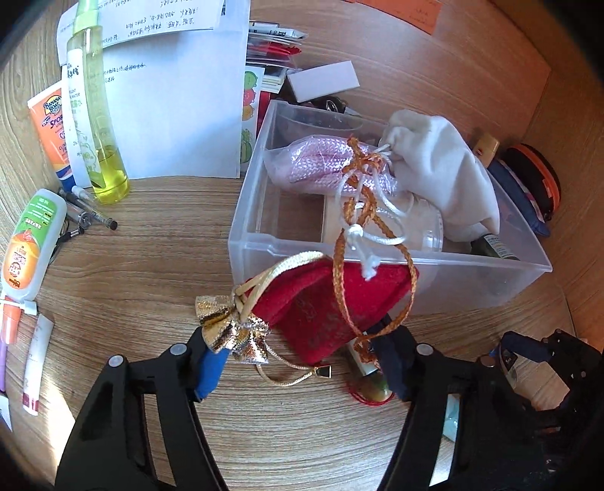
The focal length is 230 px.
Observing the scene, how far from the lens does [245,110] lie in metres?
0.180

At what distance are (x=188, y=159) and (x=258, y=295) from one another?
0.597ft

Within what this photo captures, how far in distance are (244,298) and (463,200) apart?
123mm

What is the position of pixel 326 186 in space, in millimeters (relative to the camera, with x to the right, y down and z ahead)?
(13, -30, 118)

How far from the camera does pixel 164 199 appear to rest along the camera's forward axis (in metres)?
0.184

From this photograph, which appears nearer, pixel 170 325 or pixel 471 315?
pixel 170 325

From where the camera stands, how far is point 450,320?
0.154 m

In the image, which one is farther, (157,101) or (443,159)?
(157,101)

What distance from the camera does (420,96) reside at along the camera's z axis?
26.6 cm

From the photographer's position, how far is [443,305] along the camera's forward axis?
5.60 inches

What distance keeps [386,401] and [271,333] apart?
3.18 inches

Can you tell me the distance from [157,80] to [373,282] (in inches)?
8.44

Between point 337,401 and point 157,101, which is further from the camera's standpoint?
point 157,101

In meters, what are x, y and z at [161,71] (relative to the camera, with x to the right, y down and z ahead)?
(-0.114, -0.141, 0.123)

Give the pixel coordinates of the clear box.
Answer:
(472,280)

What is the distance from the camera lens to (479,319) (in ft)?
0.516

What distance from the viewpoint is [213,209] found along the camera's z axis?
0.611ft

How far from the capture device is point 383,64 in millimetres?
232

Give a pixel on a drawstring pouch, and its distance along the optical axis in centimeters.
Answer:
(332, 310), 8.6 centimeters
